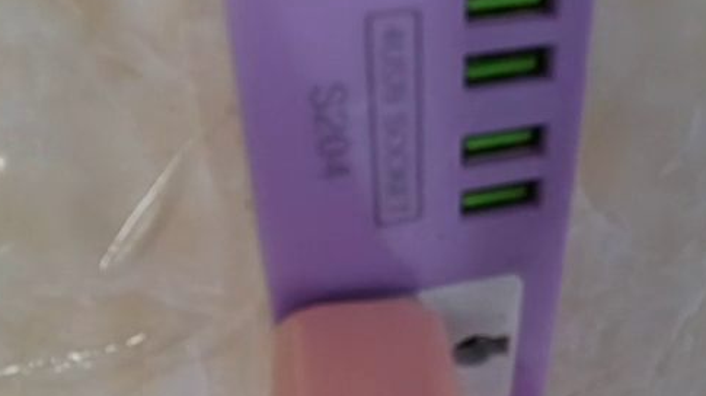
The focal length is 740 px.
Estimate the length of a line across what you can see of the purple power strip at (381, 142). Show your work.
Actual size ≈ 4.5 cm
Endpoints: (250, 154), (579, 124)
Size in pixels = √((579 - 250)² + (154 - 124)²) = 330 px
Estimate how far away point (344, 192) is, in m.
0.096
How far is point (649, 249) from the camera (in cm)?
16.9
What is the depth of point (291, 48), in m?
0.087
